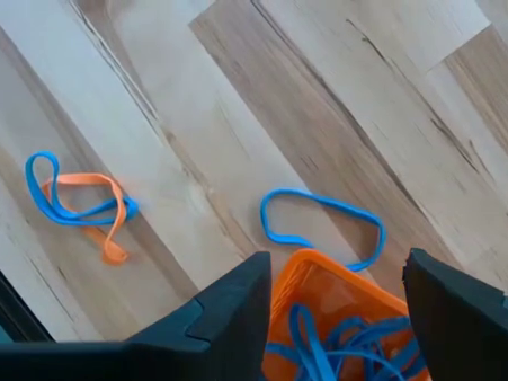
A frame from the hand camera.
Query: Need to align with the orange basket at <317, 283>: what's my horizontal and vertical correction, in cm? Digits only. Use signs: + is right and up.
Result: (-0.6, -6.0)
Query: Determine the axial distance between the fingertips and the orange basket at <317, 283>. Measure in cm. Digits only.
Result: 8.2
